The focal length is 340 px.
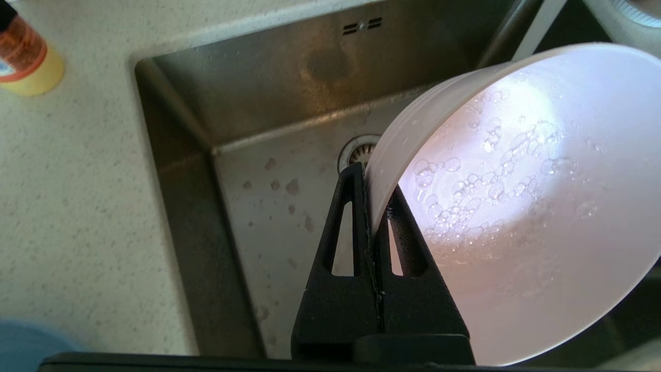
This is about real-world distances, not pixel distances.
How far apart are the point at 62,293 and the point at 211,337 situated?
11.6cm

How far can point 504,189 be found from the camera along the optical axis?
17.8 cm

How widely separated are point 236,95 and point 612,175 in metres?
0.41

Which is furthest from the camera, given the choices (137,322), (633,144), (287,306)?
(287,306)

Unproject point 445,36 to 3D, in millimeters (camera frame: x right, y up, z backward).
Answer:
(169, 227, -490)

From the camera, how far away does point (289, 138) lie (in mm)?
556

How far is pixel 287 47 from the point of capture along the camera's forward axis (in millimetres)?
406

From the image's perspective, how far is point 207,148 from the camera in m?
0.53

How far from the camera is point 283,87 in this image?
0.47 metres

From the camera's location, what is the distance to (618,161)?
155 mm

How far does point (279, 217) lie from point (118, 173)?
10.19 inches

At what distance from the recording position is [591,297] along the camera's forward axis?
0.521ft

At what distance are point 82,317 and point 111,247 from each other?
5.3 cm

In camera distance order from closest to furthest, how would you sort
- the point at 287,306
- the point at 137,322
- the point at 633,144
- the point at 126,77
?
the point at 633,144, the point at 137,322, the point at 126,77, the point at 287,306

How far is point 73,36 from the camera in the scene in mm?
332

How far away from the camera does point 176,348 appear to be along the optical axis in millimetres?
244

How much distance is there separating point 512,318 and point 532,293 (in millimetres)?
17

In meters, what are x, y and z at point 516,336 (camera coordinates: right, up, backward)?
(0.090, -0.071, -0.163)

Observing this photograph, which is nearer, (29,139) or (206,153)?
(29,139)

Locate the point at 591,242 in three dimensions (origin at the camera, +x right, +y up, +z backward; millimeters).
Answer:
(131, -26, -167)

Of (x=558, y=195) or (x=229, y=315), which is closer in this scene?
(x=558, y=195)

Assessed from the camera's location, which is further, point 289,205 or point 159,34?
point 289,205

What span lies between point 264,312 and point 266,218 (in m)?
0.14
